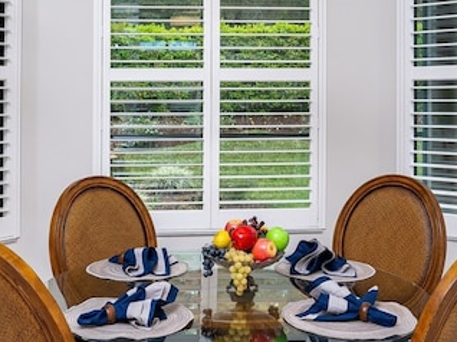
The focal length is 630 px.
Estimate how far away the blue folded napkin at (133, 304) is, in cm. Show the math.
Endpoints: (85, 327), (172, 284)
Real size ~ 26.7 cm
Size in pixels = sqrt((172 - 85)**2 + (327 - 284)**2) = 97 px
Distance = focal length * real size / size in pixels = 630 * 26.7 / 97 = 173.4 cm
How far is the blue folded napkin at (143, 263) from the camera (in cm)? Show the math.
Endpoints: (109, 262), (170, 259)
Real size ~ 22.6 cm
Size in pixels = sqrt((170 - 109)**2 + (262 - 259)**2) = 61 px
Distance = focal length * real size / size in pixels = 630 * 22.6 / 61 = 233.4 cm
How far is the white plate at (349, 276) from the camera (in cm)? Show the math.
Endpoints: (269, 268), (375, 269)
Real size ~ 39.4 cm
Size in pixels = sqrt((375 - 269)**2 + (269 - 268)**2) = 106 px
Distance = focal length * real size / size in pixels = 630 * 39.4 / 106 = 234.2 cm
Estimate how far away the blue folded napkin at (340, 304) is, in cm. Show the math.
Endpoints: (297, 314), (397, 322)
Real size ~ 28.5 cm
Size in pixels = sqrt((397 - 297)**2 + (322 - 314)**2) = 100 px
Distance = focal length * real size / size in pixels = 630 * 28.5 / 100 = 179.6 cm
